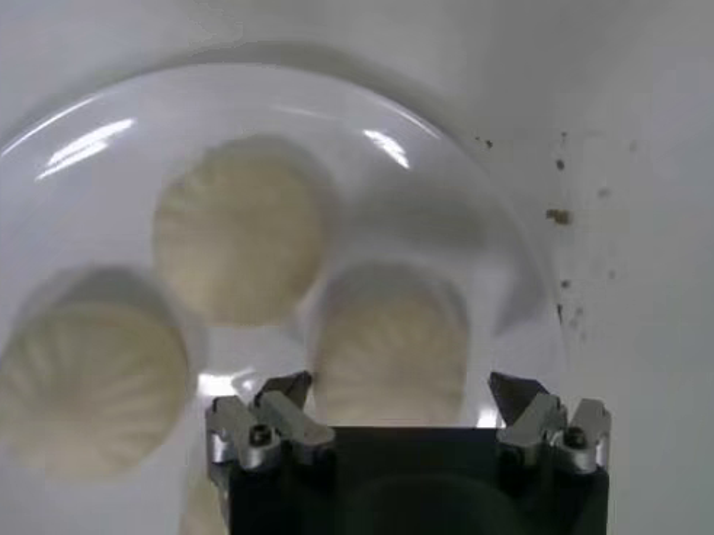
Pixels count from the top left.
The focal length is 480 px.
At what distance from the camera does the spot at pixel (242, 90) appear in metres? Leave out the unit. 0.228
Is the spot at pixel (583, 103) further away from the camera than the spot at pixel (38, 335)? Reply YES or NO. YES
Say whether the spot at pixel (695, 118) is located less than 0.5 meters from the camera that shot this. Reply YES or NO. YES
